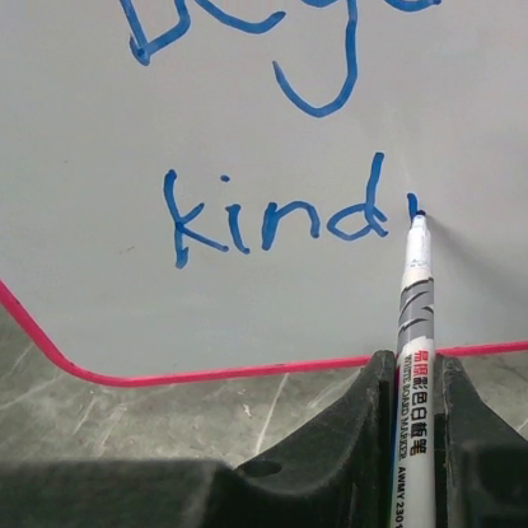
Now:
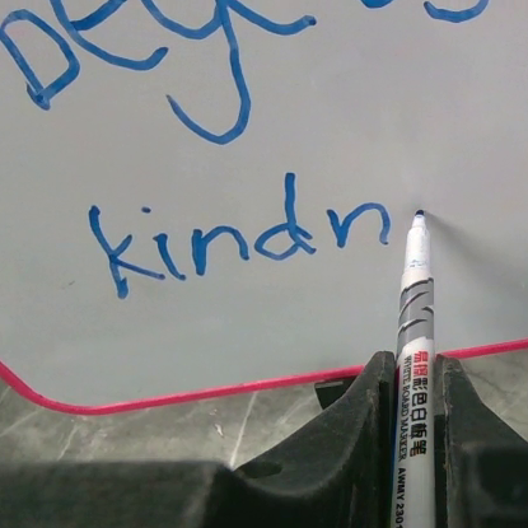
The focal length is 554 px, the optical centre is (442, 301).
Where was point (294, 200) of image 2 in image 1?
[377, 181]
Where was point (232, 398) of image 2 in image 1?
[262, 379]
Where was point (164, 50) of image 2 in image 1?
[281, 14]
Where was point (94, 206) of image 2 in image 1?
[172, 170]
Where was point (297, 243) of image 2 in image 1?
[370, 225]
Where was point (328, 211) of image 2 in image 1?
[409, 195]
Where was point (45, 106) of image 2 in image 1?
[144, 61]
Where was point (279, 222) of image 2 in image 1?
[357, 201]
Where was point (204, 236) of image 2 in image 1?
[278, 210]
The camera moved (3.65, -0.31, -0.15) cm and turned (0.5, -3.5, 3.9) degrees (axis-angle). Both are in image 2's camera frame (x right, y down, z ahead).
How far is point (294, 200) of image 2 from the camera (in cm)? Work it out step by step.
Match in image 1: (377, 181)
Lens distortion: small
Without the rotation = (377, 181) rotated by (-0.5, 3.5, -3.9) degrees = (403, 190)
Parallax in x = 403 − 294 = 109 px
Pixels from centre = 403 − 442 = -39 px
Depth = (focal length × move right − pixels from centre × move ahead) ÷ parallax = (554 × 3.65 − (-39) × (-0.15)) ÷ 109 = (2022.1 − 5.85) ÷ 109 = 2016.25 ÷ 109 = 18.5 cm
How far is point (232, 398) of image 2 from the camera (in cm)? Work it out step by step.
Match in image 1: (262, 379)
Lens distortion: small
Without the rotation = (262, 379) rotated by (-0.5, 3.5, -3.9) degrees = (304, 393)
Parallax in x = 304 − 232 = 72 px
Pixels from centre = 304 − 442 = -138 px
Depth = (focal length × move right − pixels from centre × move ahead) ÷ parallax = (554 × 3.65 − (-138) × (-0.15)) ÷ 72 = (2022.1 − 20.7) ÷ 72 = 2001.4 ÷ 72 = 27.8 cm
